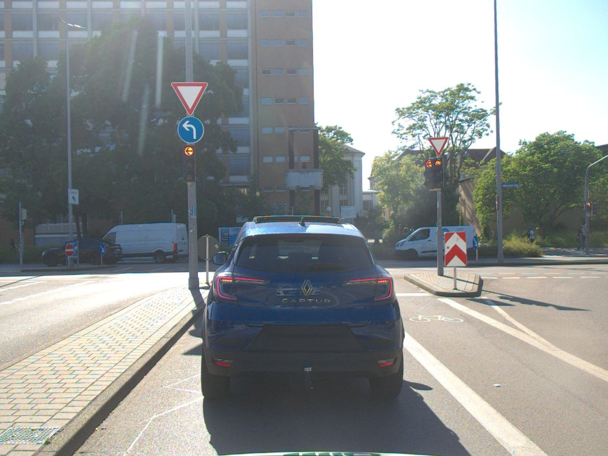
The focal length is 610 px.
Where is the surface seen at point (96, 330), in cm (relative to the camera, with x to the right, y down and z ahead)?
(-282, 132, 832)

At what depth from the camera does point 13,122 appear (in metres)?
50.0

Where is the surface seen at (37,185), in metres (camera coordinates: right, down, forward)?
(-22.94, -3.51, 52.70)

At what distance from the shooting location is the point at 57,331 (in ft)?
29.7

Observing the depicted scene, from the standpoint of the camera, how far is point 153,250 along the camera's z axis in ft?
132

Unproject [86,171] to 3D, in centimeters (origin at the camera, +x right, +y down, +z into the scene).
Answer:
(-1723, -422, 4834)

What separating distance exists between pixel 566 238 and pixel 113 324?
44.2 m

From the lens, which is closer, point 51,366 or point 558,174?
point 51,366

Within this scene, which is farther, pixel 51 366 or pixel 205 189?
pixel 205 189

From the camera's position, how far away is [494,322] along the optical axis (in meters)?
9.89

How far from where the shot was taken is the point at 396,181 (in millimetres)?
76523

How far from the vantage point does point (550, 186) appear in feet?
138

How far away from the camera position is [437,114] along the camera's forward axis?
67.8 metres

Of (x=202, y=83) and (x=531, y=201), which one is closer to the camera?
(x=202, y=83)

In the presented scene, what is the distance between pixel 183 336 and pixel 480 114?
66.0 meters

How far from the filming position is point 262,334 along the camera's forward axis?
4.99 meters

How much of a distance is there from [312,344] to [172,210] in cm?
4917

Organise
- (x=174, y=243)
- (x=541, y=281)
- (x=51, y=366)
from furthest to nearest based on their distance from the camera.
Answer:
(x=174, y=243) → (x=541, y=281) → (x=51, y=366)

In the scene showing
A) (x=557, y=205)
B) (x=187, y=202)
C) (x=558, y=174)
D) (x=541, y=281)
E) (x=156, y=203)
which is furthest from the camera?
(x=187, y=202)

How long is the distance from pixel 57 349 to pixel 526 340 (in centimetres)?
603

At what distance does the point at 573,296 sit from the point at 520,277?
408cm

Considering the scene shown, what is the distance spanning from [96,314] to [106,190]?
4071 cm

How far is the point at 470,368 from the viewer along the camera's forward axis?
681cm
